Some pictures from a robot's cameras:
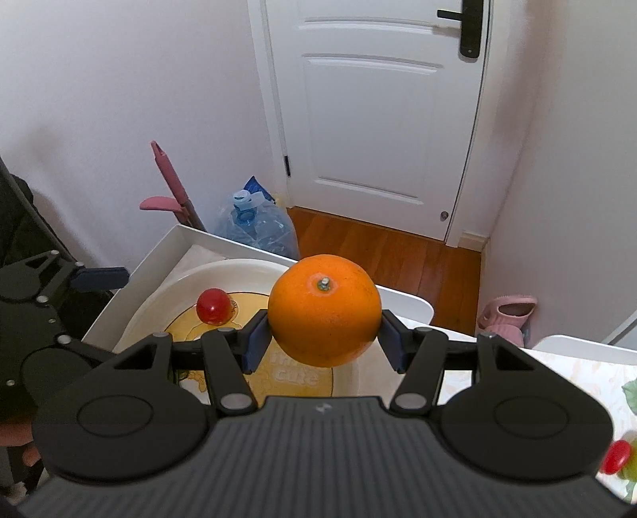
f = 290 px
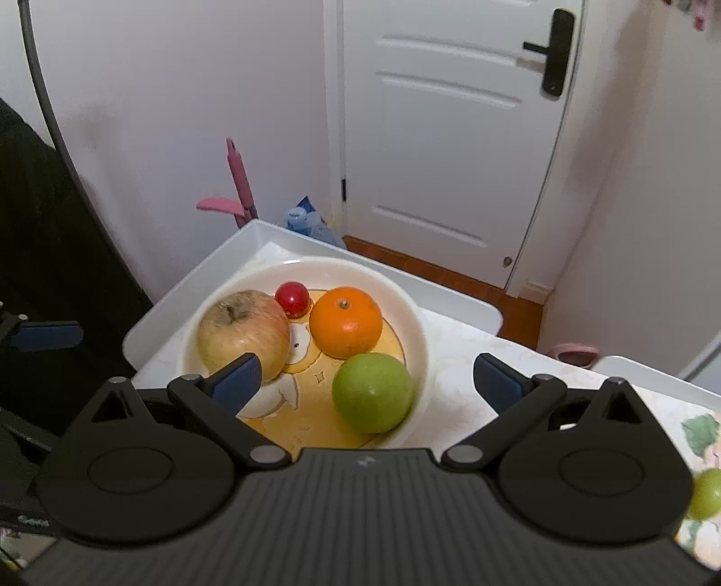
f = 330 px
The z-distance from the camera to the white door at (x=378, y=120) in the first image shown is 39.5 in.
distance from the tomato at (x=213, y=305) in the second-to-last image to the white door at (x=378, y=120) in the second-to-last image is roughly 38.1 in
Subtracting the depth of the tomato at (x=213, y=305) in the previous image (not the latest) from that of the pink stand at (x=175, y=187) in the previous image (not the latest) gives 7.3 in.
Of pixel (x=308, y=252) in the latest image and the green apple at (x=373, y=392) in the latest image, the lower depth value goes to the green apple at (x=373, y=392) in the latest image.
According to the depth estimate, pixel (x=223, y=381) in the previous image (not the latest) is 2.6 in from the camera.
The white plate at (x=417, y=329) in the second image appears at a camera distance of 10.4 in.
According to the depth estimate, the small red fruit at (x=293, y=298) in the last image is 11.2 in from the camera.
